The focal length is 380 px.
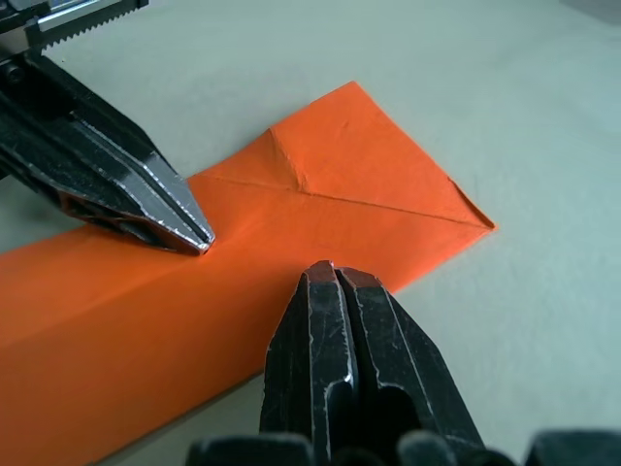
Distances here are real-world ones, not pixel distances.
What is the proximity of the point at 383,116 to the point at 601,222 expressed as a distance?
7.9 centimetres

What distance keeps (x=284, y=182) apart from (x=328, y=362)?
7.8cm

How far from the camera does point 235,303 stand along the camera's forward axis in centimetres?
10.5

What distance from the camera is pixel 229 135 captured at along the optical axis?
14.7cm

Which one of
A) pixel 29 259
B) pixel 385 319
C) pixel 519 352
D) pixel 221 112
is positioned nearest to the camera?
pixel 385 319

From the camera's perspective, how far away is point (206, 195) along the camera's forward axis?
127mm

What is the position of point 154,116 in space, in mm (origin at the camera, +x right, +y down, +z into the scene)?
(-65, -48, 159)

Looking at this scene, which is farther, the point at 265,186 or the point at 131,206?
the point at 265,186

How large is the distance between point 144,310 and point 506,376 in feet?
0.319

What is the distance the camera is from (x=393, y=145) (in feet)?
0.440

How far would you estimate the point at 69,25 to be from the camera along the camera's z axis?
0.381 feet

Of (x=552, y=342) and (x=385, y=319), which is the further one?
(x=552, y=342)

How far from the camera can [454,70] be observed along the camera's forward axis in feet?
0.529

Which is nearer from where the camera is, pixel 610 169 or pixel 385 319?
pixel 385 319

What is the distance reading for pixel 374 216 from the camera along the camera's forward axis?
0.118m

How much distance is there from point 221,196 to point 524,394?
10.2 cm

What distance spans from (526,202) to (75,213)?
0.138 m

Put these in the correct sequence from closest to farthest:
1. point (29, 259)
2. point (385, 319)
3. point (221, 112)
1. point (385, 319)
2. point (29, 259)
3. point (221, 112)

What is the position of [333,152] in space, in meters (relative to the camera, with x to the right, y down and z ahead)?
(0.008, -0.027, 0.133)

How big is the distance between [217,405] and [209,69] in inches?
5.71

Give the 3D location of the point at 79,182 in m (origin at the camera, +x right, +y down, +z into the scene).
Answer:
(-0.063, -0.013, 0.102)

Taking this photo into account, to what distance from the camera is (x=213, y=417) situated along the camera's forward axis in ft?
0.294

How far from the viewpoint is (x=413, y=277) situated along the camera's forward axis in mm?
108
